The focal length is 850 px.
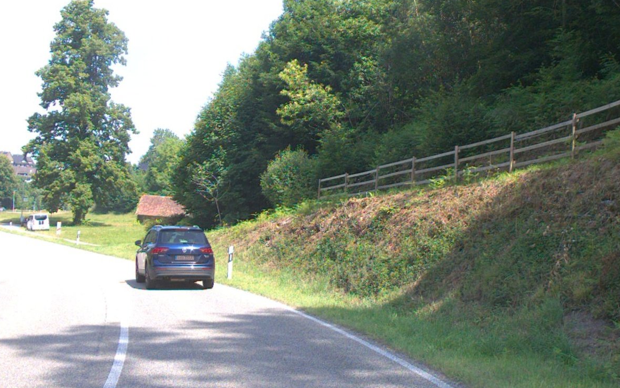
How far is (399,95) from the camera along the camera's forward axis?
44.0 meters

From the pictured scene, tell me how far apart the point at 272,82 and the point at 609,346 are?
39.4 m

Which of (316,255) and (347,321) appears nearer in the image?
(347,321)

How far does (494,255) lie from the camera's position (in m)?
16.1

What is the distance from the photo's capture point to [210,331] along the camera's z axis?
1308cm

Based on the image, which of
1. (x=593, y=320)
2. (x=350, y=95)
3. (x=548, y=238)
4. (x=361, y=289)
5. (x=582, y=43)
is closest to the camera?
(x=593, y=320)

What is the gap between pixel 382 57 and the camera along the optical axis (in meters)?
40.8

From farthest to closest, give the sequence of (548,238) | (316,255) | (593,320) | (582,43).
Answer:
(582,43)
(316,255)
(548,238)
(593,320)

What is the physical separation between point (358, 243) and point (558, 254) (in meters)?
11.5

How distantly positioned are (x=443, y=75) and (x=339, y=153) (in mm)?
6055

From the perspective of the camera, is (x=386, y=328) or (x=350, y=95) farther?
(x=350, y=95)

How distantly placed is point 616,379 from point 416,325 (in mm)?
4761

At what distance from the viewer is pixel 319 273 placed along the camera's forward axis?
26.2 metres

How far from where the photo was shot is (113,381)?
8.67 m

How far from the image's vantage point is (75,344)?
11.6 meters

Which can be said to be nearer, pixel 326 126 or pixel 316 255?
pixel 316 255

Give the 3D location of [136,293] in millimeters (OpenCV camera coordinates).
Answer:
(-4346, 2364, 21043)

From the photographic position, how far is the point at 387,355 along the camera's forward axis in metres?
10.7

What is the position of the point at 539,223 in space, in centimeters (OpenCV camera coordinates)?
(408, 51, 1512)

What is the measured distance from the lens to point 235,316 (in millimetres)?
15354

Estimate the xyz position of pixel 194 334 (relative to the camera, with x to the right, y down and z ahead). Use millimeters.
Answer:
(-1759, 2032, 12705)

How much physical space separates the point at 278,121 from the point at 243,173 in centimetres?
627

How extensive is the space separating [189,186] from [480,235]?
3886 cm
